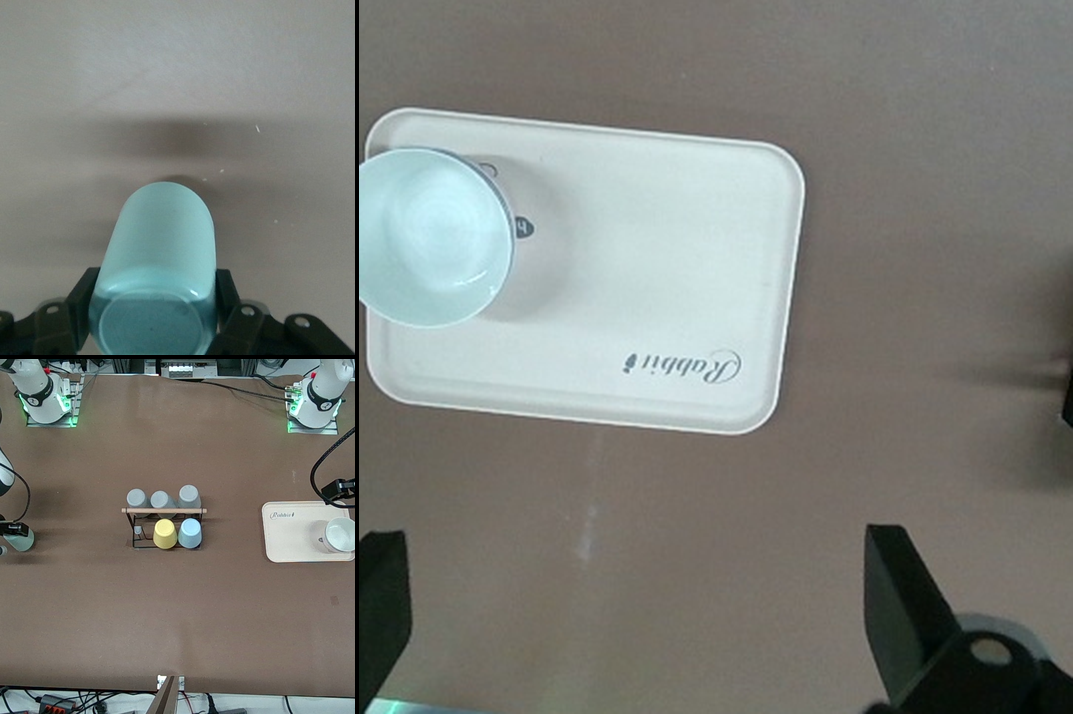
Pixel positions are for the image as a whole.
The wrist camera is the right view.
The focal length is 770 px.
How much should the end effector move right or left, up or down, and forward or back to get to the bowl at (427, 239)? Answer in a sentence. The move is 17.3cm to the left, 3.7cm up and 37.7cm forward.
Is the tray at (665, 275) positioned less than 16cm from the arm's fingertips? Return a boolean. False
